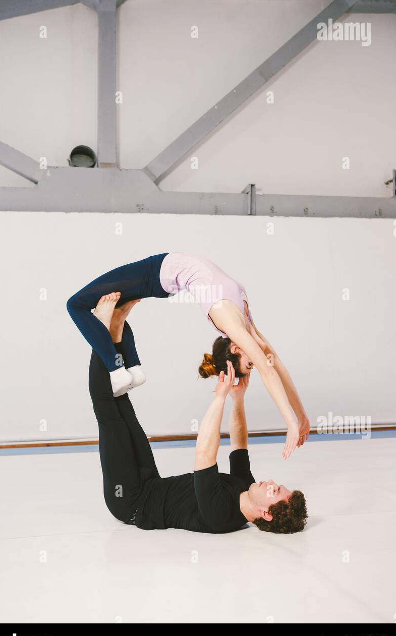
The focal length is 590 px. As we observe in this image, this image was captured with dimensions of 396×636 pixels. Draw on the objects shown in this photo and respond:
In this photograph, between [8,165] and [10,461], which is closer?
[10,461]

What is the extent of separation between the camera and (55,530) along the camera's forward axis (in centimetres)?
256

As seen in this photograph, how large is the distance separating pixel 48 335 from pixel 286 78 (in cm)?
336

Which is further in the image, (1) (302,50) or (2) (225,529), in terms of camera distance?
(1) (302,50)

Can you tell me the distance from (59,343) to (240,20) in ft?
11.7

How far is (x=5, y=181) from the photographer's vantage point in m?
5.30

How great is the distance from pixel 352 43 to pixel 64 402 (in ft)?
14.7

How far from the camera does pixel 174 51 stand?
5.63 metres

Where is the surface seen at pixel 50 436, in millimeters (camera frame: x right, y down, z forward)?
(-1252, 1003, 5017)

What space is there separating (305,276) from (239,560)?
3.64 metres

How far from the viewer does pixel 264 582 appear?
195 centimetres

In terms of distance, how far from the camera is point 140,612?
5.65 ft

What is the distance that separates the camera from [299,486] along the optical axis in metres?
3.29

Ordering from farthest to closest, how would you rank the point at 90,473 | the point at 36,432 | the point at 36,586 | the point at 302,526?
1. the point at 36,432
2. the point at 90,473
3. the point at 302,526
4. the point at 36,586

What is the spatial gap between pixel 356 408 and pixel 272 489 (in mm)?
3453

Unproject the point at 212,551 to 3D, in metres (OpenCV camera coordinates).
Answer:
(0.06, 0.89, 2.25)

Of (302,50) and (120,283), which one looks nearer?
(120,283)

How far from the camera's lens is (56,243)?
509 cm

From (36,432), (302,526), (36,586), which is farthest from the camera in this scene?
(36,432)

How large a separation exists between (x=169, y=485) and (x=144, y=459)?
0.23 meters

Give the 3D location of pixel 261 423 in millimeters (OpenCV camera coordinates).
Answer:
(577, 961, 5366)

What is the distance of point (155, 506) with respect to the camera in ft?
8.29

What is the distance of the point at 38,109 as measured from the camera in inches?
213
